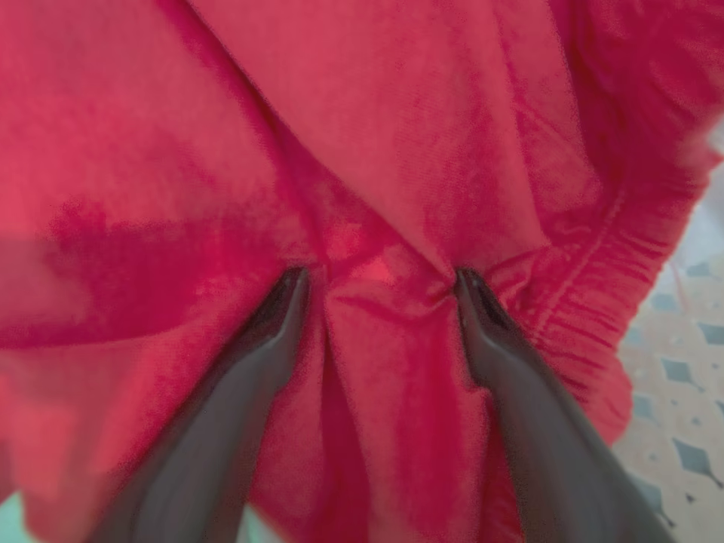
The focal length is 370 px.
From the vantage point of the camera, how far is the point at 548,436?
0.211 feet

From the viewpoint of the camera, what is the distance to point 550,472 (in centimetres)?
6.0

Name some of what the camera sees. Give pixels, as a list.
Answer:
- red clothing (416, 150)

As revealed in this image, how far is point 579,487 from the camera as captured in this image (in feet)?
0.185

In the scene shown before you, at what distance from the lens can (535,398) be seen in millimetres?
69

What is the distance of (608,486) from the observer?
0.055 m
